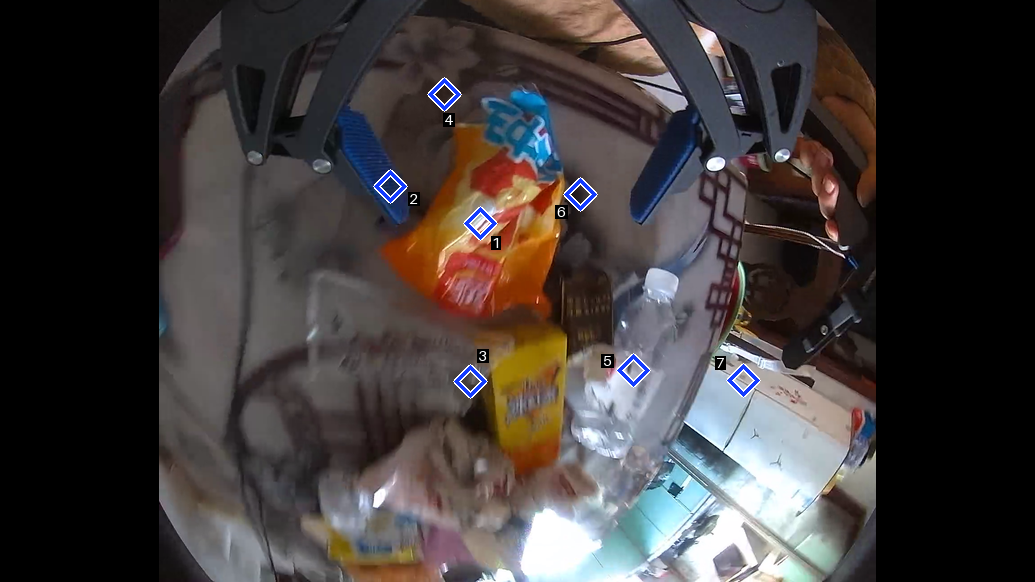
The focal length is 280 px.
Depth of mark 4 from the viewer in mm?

141 mm

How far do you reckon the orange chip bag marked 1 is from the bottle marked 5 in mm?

171 mm

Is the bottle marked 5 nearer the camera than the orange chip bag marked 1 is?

no

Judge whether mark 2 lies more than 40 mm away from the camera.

yes

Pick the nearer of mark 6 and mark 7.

mark 6

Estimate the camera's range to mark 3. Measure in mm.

162 mm

